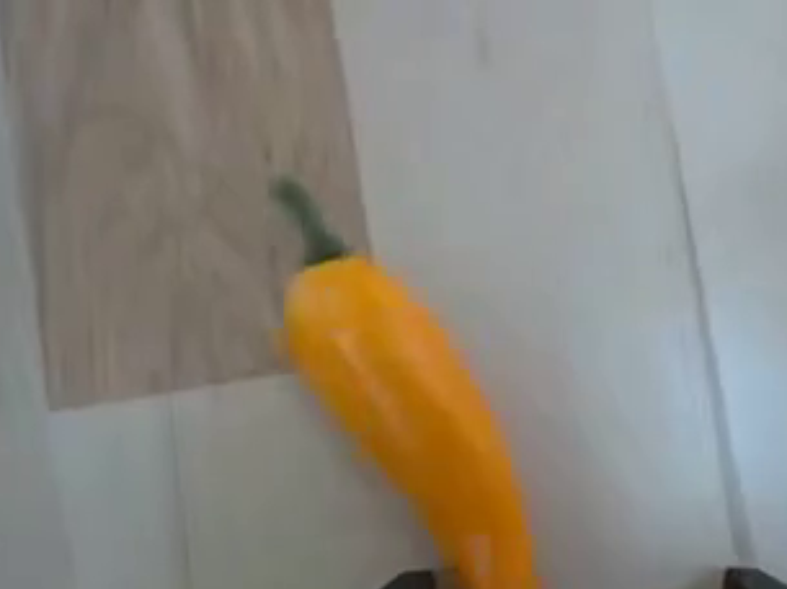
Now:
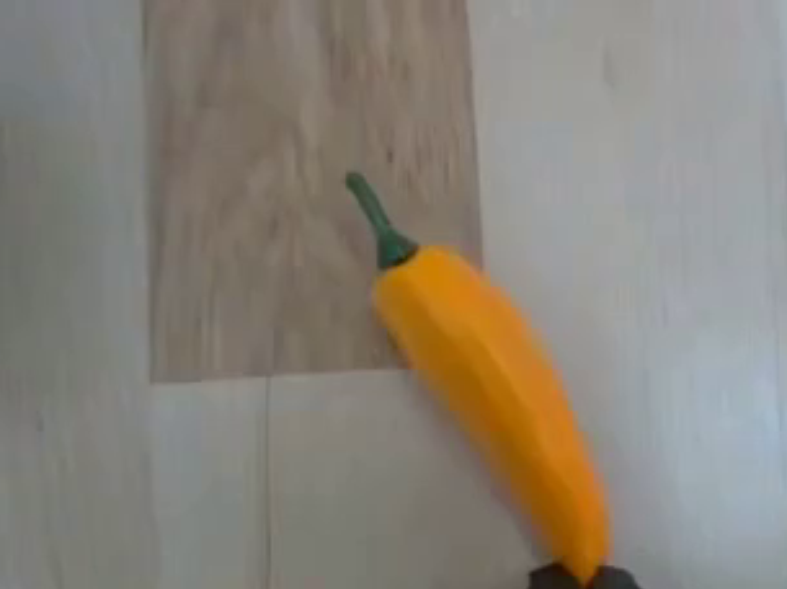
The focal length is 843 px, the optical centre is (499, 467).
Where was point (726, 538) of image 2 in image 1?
[645, 506]
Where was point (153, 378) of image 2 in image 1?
[51, 406]
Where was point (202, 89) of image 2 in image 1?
[70, 107]
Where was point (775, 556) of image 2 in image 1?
[696, 519]
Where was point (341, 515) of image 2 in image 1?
[256, 524]
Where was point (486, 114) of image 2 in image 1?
[361, 104]
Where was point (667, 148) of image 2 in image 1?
[547, 120]
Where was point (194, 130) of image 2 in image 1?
[67, 150]
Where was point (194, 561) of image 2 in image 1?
[112, 587]
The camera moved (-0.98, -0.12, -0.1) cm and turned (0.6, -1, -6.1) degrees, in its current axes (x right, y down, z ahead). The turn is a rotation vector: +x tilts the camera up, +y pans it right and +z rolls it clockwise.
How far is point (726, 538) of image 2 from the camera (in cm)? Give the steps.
Same point in image 1: (645, 506)
Lens distortion: small
With the camera's turn undone = (645, 506) rotated by (-0.6, 1, 6.1) degrees = (655, 531)
Shift in x = 655 − 726 = -71 px
Pixels from centre = 655 − 499 = 156 px
Depth = (focal length × move right − pixels from centre × move ahead) ÷ shift = (843 × (-0.98) − 156 × (-0.1)) ÷ (-71) = (-826.14 − (-15.6)) ÷ (-71) = -810.54 ÷ (-71) = 11.4 cm
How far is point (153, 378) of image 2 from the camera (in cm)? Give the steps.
Same point in image 1: (51, 406)
Lens distortion: small
With the camera's turn undone = (51, 406) rotated by (-0.6, 1, 6.1) degrees = (79, 369)
Shift in x = 79 − 153 = -74 px
Pixels from centre = 79 − 499 = -420 px
Depth = (focal length × move right − pixels from centre × move ahead) ÷ shift = (843 × (-0.98) − (-420) × (-0.1)) ÷ (-74) = (-826.14 − 42) ÷ (-74) = -868.14 ÷ (-74) = 11.7 cm
